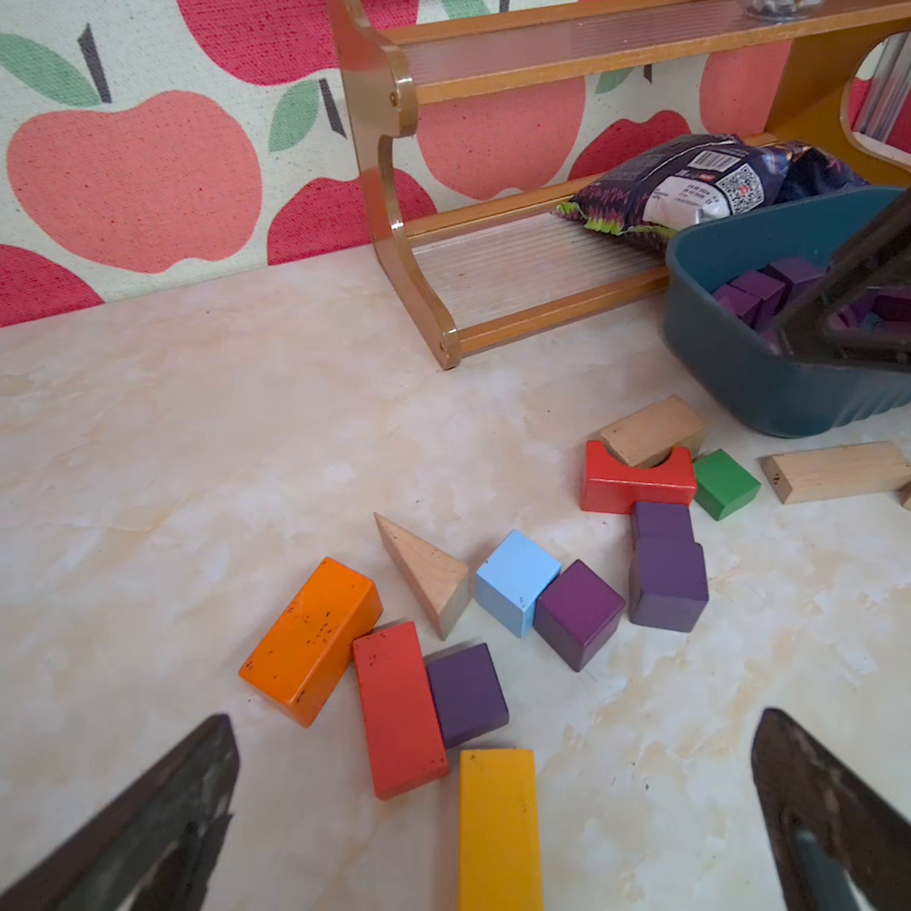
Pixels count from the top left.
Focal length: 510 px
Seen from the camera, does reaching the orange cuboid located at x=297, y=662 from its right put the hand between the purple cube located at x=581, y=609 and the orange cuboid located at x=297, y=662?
yes
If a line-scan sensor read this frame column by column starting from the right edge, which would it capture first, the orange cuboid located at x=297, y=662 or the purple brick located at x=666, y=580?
the purple brick
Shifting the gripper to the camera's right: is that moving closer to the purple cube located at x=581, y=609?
yes
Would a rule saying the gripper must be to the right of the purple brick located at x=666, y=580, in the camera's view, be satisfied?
no
